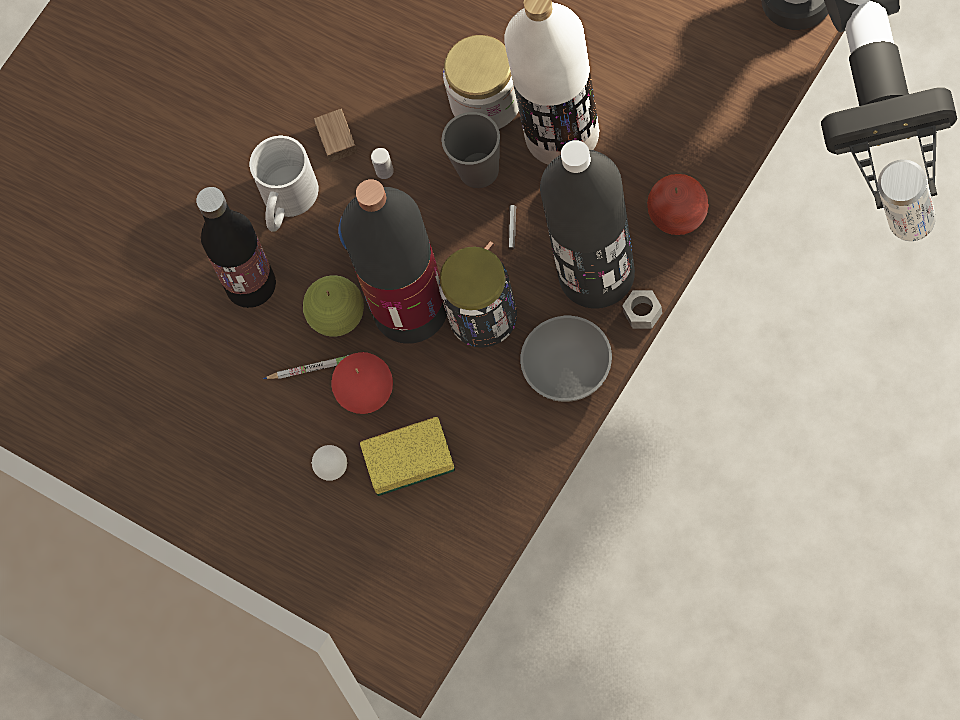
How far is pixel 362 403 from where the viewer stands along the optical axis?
3011mm

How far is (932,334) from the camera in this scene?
399.3cm

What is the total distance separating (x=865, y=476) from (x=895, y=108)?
3.468 feet

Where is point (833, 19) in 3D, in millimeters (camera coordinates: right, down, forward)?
(402, -387, 3059)

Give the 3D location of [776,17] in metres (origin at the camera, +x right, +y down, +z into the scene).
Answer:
(0.349, -0.403, 3.163)

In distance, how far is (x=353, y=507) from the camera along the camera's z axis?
301.6 centimetres

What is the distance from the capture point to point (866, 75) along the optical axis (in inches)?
117.74

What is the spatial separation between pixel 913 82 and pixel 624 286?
1.257 m

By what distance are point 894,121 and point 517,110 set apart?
0.460 metres

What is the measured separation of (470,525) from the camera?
9.818 feet

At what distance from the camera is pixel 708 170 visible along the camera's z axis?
10.245 feet

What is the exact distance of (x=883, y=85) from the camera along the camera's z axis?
2980mm

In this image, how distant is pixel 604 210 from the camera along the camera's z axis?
2856 millimetres

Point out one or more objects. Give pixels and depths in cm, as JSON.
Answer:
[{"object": "sponge", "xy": [407, 456], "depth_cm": 300.3}, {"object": "bottle", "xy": [234, 251], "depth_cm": 298.9}]

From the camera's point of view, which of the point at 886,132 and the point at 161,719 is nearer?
the point at 886,132

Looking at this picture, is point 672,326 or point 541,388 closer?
point 541,388

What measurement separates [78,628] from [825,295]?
4.266 ft

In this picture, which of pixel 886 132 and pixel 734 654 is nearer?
pixel 886 132
